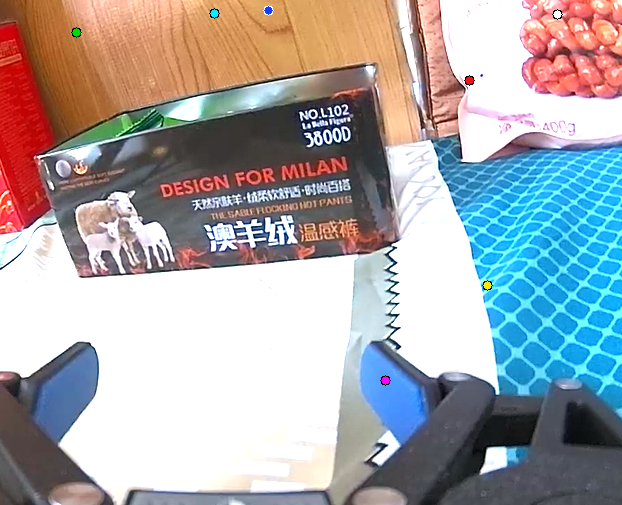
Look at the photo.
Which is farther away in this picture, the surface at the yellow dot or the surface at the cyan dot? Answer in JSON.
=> {"value": "surface at the cyan dot"}
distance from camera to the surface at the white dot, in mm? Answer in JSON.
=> {"value_mm": 290}
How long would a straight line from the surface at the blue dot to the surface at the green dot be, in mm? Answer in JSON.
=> {"value_mm": 193}
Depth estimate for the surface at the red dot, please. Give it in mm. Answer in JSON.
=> {"value_mm": 340}
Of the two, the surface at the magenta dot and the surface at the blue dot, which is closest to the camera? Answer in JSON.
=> {"value": "surface at the magenta dot"}
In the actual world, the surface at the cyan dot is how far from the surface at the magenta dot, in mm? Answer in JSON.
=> {"value_mm": 398}
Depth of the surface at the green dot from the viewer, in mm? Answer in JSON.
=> {"value_mm": 429}
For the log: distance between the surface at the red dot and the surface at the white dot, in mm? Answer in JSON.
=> {"value_mm": 82}
